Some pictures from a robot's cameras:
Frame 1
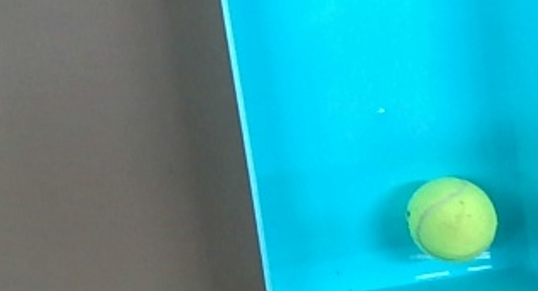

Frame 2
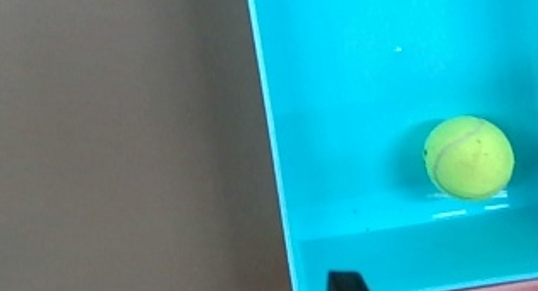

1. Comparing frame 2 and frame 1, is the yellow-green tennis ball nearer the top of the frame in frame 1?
no
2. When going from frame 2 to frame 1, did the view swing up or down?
up
